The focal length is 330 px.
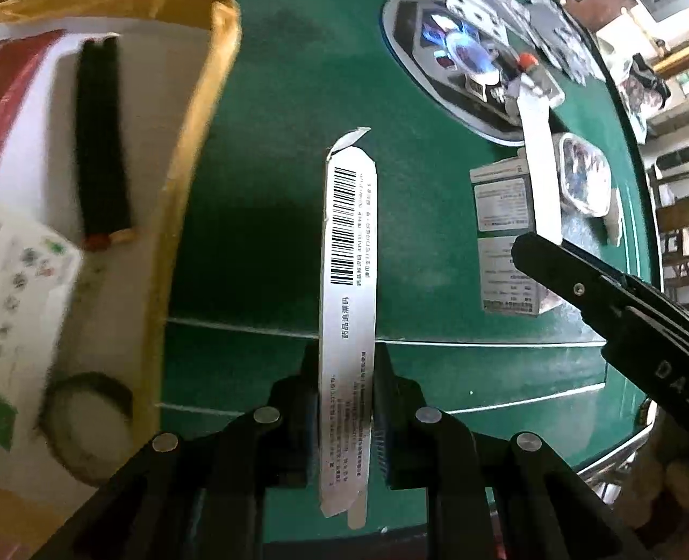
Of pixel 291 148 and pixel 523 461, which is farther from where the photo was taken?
pixel 291 148

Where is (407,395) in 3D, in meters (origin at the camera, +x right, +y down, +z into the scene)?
(0.019, 0.034, 0.093)

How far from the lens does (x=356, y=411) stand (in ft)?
0.342

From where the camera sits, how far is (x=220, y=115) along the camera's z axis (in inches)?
7.08

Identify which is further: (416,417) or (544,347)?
(544,347)

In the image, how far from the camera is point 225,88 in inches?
7.18

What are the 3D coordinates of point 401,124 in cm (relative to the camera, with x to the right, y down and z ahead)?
(4.2, -11.4, 22.4)

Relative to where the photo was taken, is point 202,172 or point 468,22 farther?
point 468,22

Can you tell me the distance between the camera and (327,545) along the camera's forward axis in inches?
6.34

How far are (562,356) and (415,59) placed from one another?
11.69 inches

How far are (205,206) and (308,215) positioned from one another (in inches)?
2.39

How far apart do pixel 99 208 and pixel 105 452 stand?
0.427 feet

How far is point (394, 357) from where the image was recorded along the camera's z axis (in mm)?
199

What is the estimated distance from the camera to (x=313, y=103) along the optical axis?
202 millimetres

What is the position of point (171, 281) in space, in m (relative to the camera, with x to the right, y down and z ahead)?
(-0.091, 0.001, 0.159)

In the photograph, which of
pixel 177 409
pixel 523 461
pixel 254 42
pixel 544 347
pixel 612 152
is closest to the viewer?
pixel 523 461

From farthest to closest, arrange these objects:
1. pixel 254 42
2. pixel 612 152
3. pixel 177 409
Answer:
1. pixel 612 152
2. pixel 254 42
3. pixel 177 409

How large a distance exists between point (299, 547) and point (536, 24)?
673mm

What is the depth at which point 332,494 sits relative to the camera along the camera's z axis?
0.321ft

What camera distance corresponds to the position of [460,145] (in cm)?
24.0

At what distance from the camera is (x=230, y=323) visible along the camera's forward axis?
169 mm

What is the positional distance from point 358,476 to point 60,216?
190mm

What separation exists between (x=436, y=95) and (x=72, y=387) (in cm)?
32.3
